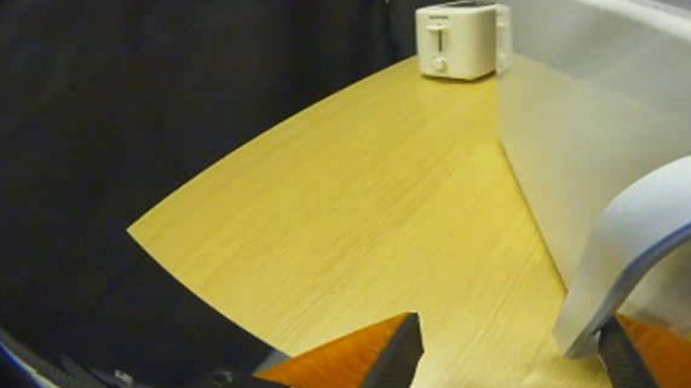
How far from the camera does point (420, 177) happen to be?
414mm

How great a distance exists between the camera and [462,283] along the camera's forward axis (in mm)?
281

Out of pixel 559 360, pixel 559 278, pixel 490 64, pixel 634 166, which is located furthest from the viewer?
pixel 490 64

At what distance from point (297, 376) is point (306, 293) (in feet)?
0.703

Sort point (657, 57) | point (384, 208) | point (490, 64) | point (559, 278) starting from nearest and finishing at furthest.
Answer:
point (657, 57) → point (559, 278) → point (384, 208) → point (490, 64)

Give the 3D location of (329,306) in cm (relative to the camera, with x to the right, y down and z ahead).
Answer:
(-1.8, 9.8, 29.6)

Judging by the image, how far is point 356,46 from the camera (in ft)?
2.841

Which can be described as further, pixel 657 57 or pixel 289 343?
pixel 289 343

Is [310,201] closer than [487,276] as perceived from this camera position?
No

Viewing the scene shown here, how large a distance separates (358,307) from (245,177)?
0.890 ft

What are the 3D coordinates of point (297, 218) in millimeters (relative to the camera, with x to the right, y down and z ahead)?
(-51, 27, 398)

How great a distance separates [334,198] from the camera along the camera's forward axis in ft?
1.354

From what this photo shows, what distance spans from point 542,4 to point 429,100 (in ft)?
1.301

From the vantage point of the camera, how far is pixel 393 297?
0.939 feet

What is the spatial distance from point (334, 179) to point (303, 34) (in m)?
0.467

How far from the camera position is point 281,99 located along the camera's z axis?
770mm

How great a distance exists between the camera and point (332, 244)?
1.164 ft

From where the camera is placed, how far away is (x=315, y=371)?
104 millimetres

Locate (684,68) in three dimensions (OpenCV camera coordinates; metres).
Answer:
(0.096, -0.045, 0.076)

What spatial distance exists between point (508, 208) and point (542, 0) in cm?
22.3

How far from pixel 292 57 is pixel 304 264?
21.92 inches

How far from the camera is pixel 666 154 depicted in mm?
96
